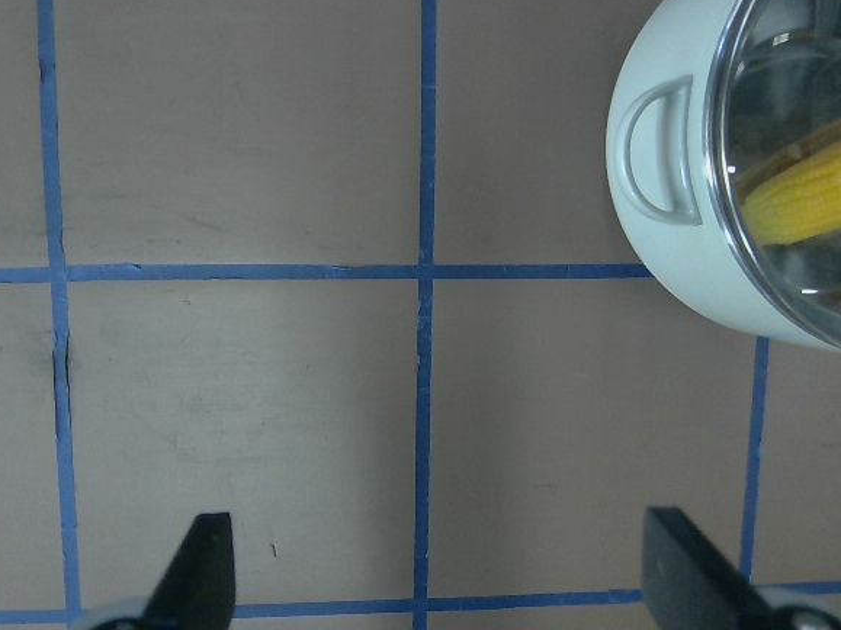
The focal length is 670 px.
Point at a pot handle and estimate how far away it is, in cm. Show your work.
Pixel: (674, 92)
Endpoints: (650, 88), (659, 220)
Span in pixels = √((659 − 650)² + (220 − 88)²) = 132 px
Real span ≈ 6.4 cm
Depth = focal length × real span ÷ span in pixels = 670 × 6.4 ÷ 132 = 32.5 cm
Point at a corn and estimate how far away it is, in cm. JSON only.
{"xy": [793, 208], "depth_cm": 37.3}
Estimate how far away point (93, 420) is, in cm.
44.8
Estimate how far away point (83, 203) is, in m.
0.432
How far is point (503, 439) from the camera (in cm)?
46.7
